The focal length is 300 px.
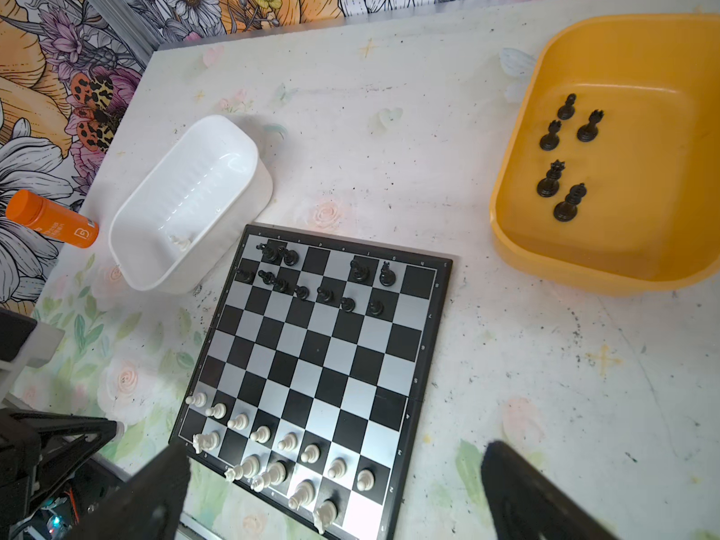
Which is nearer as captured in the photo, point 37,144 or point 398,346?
point 398,346

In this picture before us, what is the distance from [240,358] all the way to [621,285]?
37.8 centimetres

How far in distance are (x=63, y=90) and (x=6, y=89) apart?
0.287 feet

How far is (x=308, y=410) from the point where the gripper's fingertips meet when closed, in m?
0.250

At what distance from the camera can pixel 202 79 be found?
0.588m

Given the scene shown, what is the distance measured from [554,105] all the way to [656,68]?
0.273 feet

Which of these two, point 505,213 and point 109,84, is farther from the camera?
point 109,84

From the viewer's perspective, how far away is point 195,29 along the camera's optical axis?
655 millimetres

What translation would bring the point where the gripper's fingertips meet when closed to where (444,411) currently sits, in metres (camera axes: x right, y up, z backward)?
(0.092, -0.079, -0.214)

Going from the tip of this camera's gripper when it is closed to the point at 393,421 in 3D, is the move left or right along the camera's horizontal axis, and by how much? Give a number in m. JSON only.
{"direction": "right", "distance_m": 0.041}

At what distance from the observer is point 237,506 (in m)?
0.323

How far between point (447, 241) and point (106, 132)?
2.568 ft

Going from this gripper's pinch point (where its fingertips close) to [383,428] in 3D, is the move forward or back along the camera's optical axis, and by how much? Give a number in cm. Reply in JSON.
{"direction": "forward", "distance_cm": 20.7}

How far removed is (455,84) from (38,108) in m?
0.749

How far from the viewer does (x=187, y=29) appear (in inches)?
26.07

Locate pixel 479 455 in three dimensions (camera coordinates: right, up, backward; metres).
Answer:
(0.111, -0.165, -0.287)

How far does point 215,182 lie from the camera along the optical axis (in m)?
0.484

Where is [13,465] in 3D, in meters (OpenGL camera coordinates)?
(-0.229, -0.121, -0.174)

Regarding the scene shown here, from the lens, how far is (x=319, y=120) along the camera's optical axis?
0.471 meters

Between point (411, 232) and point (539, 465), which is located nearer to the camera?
point (539, 465)

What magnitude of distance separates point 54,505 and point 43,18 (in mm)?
778

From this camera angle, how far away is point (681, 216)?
303mm

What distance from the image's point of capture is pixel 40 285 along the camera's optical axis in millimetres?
573

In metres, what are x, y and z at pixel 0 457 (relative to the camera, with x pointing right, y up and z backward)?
(-0.231, -0.112, -0.169)

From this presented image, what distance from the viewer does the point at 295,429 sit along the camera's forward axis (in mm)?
317

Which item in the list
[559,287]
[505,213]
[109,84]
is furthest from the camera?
[109,84]

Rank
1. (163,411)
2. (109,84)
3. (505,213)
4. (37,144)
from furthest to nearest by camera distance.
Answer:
1. (109,84)
2. (37,144)
3. (163,411)
4. (505,213)
